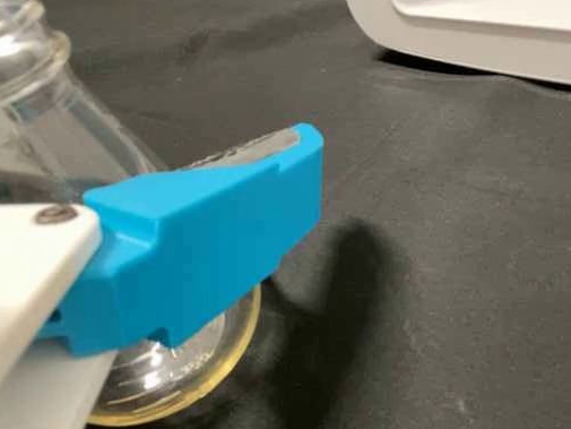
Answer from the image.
How far is the surface at (404, 290) away from the surface at (215, 75)? In inches, please. Use a full sentence.
=> The distance of the surface at (404, 290) from the surface at (215, 75) is about 8.7in.
Which one is farther, camera-wise: the surface at (236, 8) or the surface at (404, 290)? Use a full sentence.
=> Of the surface at (236, 8) and the surface at (404, 290), the one with the larger depth is the surface at (236, 8).
Quick sanity check: the surface at (306, 345) more than 10in out from the camera? (Y/N)
=> N
For this photo, is the surface at (334, 108) or the surface at (215, 75) closer to the camera? Use a full sentence.
=> Between the surface at (334, 108) and the surface at (215, 75), the one that comes first in depth is the surface at (334, 108).
What is the depth value of the surface at (493, 137)? In inches, please. Use a full sentence.
=> The camera's distance to the surface at (493, 137) comes out to 9.2in.
Would the surface at (215, 121) be more than 20in from the camera in this shot? (Y/N)
=> N
